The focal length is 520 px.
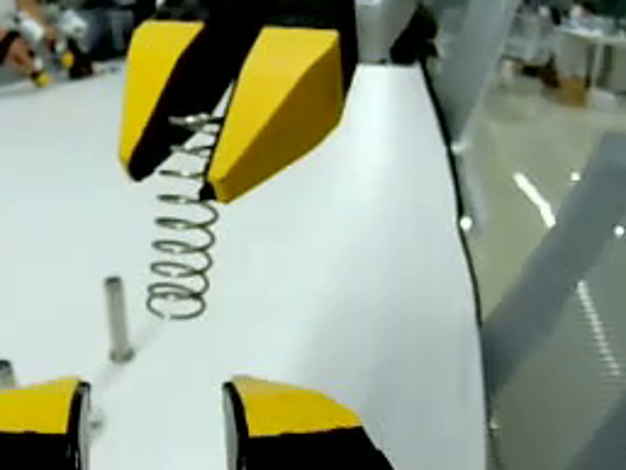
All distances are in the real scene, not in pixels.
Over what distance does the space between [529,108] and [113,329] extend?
469.0cm

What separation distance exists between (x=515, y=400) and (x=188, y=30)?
30.8 centimetres

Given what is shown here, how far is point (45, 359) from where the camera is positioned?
295 millimetres

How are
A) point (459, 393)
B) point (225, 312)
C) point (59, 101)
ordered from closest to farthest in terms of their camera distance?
1. point (459, 393)
2. point (225, 312)
3. point (59, 101)

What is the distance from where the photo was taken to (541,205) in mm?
2597

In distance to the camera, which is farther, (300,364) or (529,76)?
(529,76)

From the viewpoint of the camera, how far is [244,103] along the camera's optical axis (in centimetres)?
11.3

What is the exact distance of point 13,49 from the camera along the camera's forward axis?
1.033 meters

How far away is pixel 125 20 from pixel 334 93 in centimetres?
244.5

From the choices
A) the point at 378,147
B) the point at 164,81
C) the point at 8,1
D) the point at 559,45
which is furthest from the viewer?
the point at 559,45

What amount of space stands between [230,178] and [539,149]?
3.690 meters

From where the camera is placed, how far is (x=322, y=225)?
1.681 ft

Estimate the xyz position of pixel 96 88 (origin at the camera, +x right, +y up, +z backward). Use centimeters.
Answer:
(-53.2, 36.1, -116.2)

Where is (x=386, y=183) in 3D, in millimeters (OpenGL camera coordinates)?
(90, 59, -629)

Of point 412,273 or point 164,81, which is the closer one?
point 164,81

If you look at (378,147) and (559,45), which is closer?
(378,147)

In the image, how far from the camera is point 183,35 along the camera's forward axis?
4.98 inches

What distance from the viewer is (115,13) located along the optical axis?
2184 millimetres

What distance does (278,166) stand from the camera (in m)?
0.122

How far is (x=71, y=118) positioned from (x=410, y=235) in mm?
706

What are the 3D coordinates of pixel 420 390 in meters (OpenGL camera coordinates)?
(0.070, -0.096, -0.307)

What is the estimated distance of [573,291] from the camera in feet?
1.005

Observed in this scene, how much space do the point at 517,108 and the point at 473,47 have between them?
361.2 centimetres
